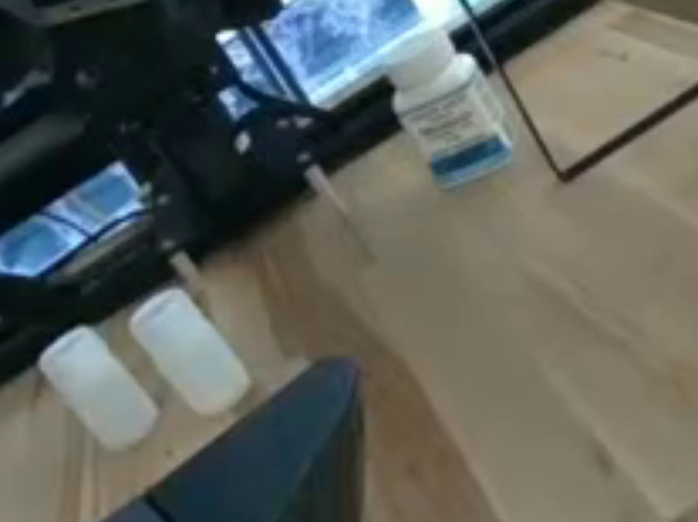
distance camera to point <177, 321>: 20.7 inches
distance camera to point <642, 193>: 18.9 inches
distance camera to point <399, 321>: 19.9 inches
